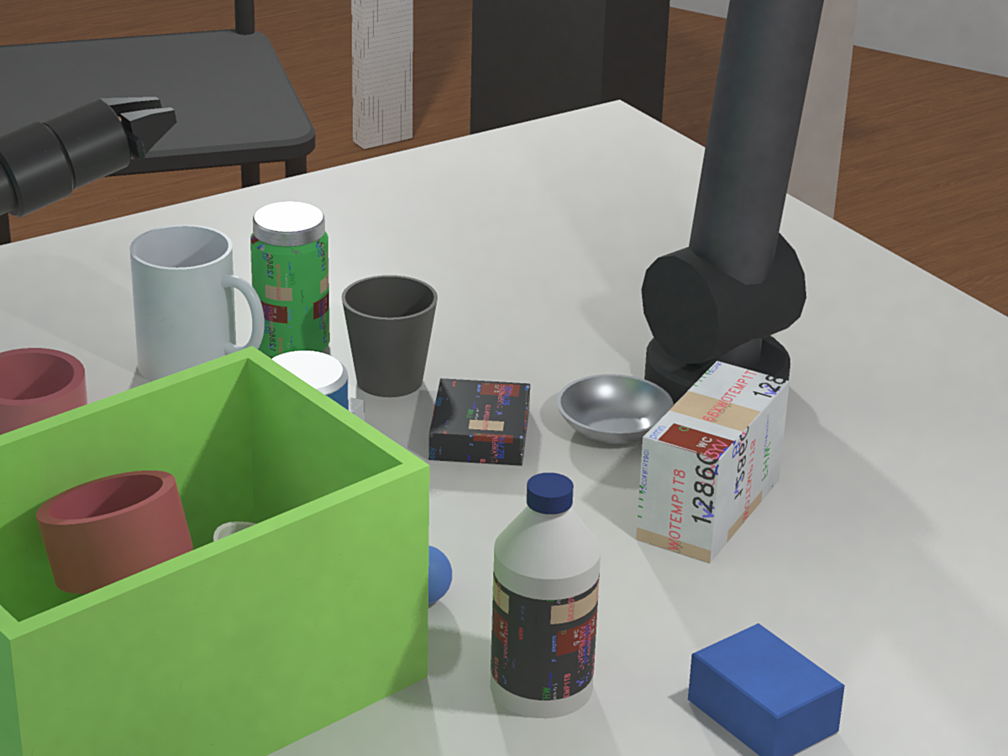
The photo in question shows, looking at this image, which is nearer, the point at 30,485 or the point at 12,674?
the point at 12,674

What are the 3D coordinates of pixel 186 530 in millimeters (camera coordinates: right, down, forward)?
(-208, 100, 1380)

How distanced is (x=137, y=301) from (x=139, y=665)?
0.554 m

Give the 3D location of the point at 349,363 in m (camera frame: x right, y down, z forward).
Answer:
(-0.133, -0.013, 1.812)

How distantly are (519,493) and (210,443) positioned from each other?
275 mm

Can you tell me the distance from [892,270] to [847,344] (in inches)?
6.35

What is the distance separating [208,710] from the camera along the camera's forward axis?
130.9 centimetres

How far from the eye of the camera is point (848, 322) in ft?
6.240

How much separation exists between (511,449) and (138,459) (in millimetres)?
342

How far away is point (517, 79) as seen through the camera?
11.871ft

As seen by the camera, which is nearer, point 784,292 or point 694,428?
point 694,428

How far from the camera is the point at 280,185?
2.126 metres

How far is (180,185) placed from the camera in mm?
3654

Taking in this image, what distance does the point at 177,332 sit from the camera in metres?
1.742

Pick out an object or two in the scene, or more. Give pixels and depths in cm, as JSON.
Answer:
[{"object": "box", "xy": [711, 460], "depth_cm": 152.2}]

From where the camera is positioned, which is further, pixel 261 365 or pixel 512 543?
pixel 261 365

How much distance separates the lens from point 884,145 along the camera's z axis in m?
3.884

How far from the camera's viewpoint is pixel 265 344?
1806 millimetres
